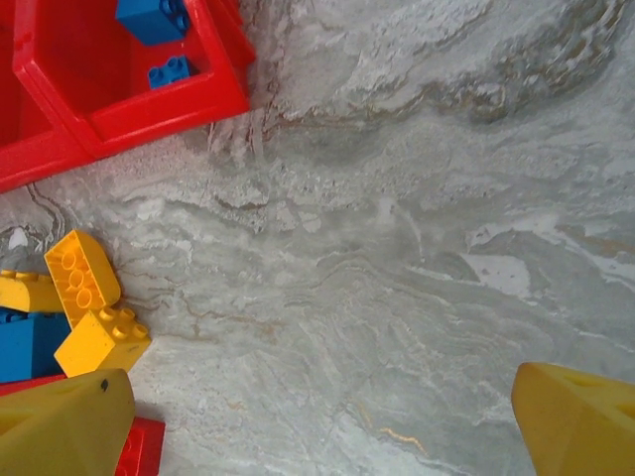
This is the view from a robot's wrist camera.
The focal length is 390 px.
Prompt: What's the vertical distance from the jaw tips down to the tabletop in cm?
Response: About 12.5 centimetres.

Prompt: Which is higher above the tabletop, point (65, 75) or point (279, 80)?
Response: Point (65, 75).

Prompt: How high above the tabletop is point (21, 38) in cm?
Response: About 8.1 centimetres.

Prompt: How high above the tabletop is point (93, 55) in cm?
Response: About 4.0 centimetres.

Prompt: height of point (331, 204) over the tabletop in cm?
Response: About 0.0 centimetres.

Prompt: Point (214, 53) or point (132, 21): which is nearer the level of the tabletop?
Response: Point (132, 21).

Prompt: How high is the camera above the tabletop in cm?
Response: About 21.9 centimetres.

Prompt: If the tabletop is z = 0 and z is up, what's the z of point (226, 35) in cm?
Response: About 4.4 centimetres.

